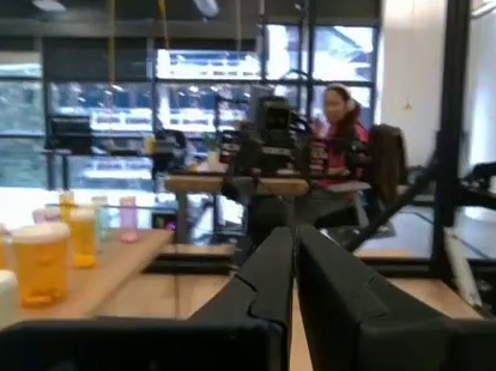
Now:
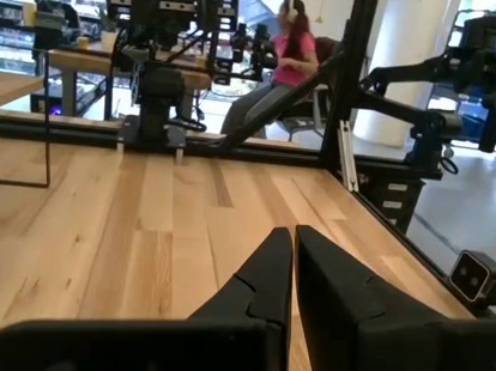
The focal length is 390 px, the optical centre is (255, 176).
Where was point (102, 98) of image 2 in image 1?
[210, 209]
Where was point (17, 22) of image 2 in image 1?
[140, 152]
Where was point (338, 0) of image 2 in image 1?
[424, 86]
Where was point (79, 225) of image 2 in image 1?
hidden
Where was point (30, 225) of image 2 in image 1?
hidden
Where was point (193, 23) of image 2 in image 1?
[290, 164]
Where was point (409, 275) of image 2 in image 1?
out of view
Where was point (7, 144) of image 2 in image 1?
[142, 279]
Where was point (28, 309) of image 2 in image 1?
out of view
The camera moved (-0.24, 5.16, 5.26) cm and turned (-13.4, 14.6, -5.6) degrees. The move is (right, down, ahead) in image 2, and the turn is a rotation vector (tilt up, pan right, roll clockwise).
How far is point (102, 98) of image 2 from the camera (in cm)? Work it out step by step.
Same point in image 1: (210, 209)
Lens distortion: small
Without the rotation = (210, 209) rotated by (13.4, -14.6, 5.6) degrees = (104, 106)
Parallax in y = 106 - 98 = 8 px, too small to triangulate
Estimated depth ≈ 305.3 cm
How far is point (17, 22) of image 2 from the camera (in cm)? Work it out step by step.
Same point in image 1: (140, 152)
Lens distortion: small
Without the rotation = (140, 152) rotated by (13.4, -14.6, 5.6) degrees = (19, 29)
Parallax in y = 29 - 22 = 7 px, too small to triangulate
Estimated depth ≈ 375.3 cm
